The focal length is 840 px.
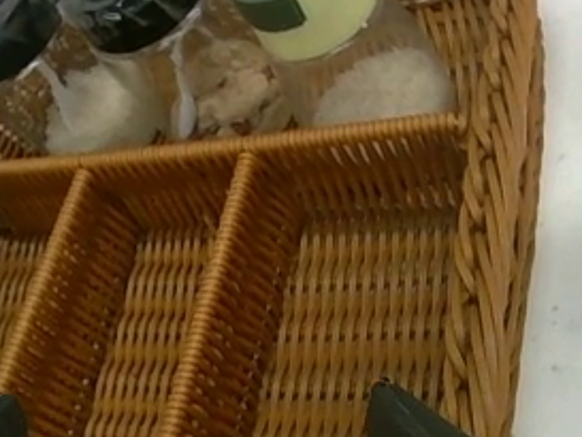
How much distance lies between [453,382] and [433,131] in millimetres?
96

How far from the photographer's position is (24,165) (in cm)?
38.2

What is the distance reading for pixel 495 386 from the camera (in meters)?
0.247

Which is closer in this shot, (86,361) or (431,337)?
(431,337)

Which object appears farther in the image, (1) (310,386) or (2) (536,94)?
(2) (536,94)

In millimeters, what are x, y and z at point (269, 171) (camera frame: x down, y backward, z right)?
(-18, -335, -9)

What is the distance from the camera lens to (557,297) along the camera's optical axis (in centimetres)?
31.1

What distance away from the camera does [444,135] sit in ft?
0.984

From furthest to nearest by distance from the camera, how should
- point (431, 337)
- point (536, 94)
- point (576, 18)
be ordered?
point (576, 18)
point (536, 94)
point (431, 337)

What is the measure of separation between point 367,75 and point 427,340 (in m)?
0.100

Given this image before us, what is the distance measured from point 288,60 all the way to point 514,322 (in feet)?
0.401

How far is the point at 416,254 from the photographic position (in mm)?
337

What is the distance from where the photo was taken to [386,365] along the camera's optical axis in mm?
317

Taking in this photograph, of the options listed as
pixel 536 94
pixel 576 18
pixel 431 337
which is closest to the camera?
pixel 431 337

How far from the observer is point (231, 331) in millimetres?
313

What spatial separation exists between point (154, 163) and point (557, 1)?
0.192 metres

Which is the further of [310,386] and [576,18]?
[576,18]

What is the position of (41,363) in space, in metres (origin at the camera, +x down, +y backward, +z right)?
(0.060, -0.336, -0.103)

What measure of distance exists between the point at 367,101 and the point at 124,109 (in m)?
0.144

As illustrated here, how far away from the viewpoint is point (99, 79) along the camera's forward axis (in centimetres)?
39.9

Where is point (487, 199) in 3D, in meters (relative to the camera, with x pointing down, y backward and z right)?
(-0.006, -0.271, 0.061)

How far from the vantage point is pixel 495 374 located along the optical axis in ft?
0.801

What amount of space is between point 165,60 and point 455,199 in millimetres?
128
